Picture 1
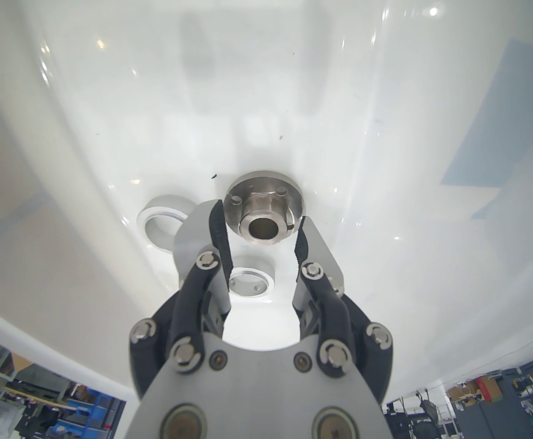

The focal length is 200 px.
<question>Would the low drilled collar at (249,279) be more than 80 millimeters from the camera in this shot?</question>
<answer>Yes</answer>
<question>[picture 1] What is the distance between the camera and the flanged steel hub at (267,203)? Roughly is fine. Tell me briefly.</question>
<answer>I'd estimate 119 millimeters.</answer>
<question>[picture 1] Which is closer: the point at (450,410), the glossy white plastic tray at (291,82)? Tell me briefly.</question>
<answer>It looks like the glossy white plastic tray at (291,82) is nearer.</answer>
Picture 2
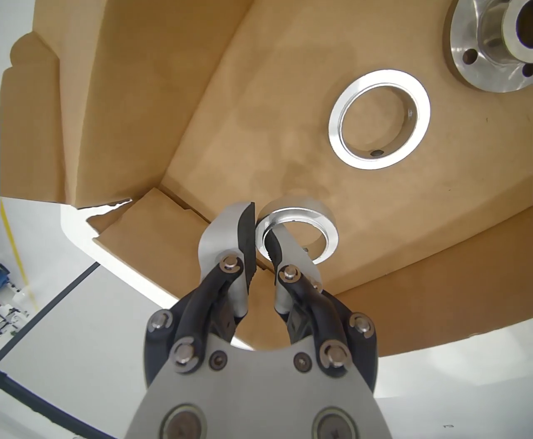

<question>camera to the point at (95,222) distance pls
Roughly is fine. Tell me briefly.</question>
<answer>Looks like 147 millimeters.</answer>
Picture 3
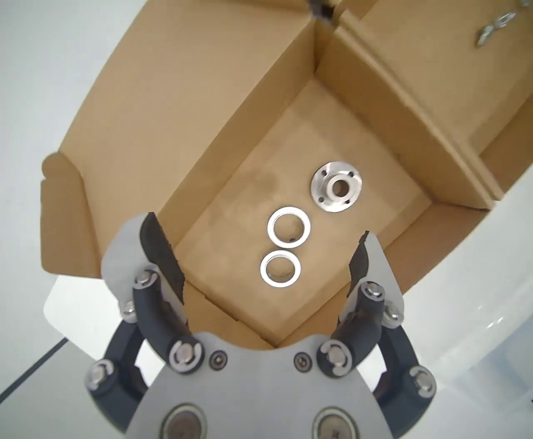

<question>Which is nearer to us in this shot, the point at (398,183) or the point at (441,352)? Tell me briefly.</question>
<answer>The nearer one is the point at (398,183).</answer>
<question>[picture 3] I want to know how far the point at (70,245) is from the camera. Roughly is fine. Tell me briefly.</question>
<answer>208 millimeters or so.</answer>
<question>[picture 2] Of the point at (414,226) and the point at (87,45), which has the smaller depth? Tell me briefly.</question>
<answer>The point at (87,45) sits closer.</answer>
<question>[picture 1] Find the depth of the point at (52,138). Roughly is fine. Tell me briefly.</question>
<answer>Maybe 119 millimeters.</answer>
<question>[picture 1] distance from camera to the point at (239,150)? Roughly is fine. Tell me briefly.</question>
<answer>Close to 118 millimeters.</answer>
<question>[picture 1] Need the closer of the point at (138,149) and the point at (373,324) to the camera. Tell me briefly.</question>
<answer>It looks like the point at (373,324) is nearer.</answer>
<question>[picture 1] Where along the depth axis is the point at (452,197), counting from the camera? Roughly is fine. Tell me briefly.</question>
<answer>Roughly 129 millimeters from the viewpoint.</answer>
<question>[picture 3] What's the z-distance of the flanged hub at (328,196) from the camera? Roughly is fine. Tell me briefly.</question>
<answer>Depth: 211 millimeters.</answer>
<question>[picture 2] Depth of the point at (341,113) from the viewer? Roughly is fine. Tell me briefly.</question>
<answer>That's 104 millimeters.</answer>
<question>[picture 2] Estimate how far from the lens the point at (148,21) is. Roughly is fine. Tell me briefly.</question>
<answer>It's about 75 millimeters away.</answer>
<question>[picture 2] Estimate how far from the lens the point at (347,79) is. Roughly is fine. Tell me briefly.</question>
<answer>Its depth is about 104 millimeters.</answer>
